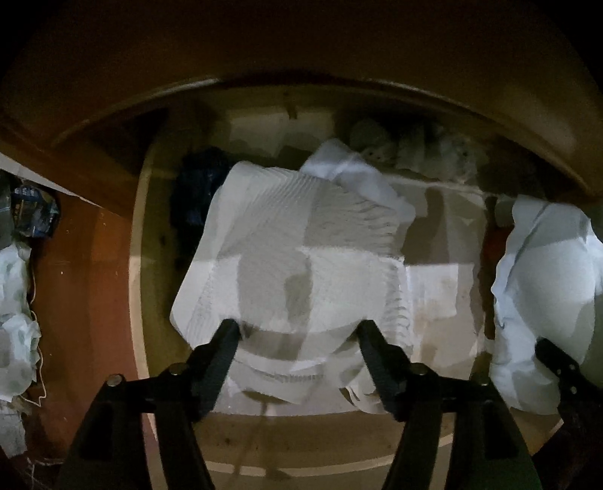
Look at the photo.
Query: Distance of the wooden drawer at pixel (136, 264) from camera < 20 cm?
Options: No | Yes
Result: Yes
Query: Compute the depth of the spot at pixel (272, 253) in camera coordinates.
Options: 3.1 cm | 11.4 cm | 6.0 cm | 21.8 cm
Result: 11.4 cm
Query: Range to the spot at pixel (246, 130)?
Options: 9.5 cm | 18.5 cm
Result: 18.5 cm
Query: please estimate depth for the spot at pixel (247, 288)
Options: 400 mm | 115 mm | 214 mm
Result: 115 mm
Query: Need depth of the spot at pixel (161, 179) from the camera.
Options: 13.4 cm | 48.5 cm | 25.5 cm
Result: 13.4 cm
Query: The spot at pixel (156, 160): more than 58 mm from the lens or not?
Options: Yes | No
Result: Yes
